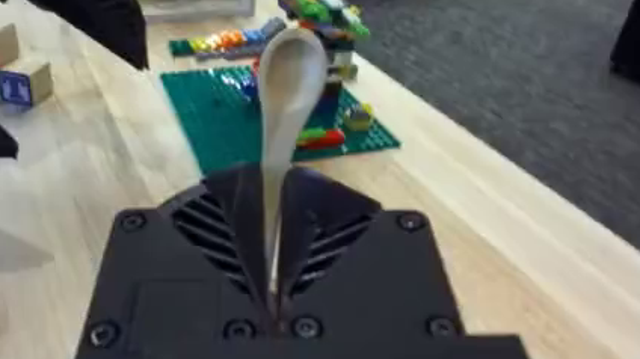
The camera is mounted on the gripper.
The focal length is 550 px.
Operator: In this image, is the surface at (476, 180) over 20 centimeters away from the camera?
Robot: Yes
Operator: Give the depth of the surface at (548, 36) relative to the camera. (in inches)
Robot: Around 128.3 inches.
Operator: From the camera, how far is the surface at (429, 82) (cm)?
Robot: I'd estimate 259.5 centimeters.
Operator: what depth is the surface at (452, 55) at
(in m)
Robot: 2.883 meters or so.
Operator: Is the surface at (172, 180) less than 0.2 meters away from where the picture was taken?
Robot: No
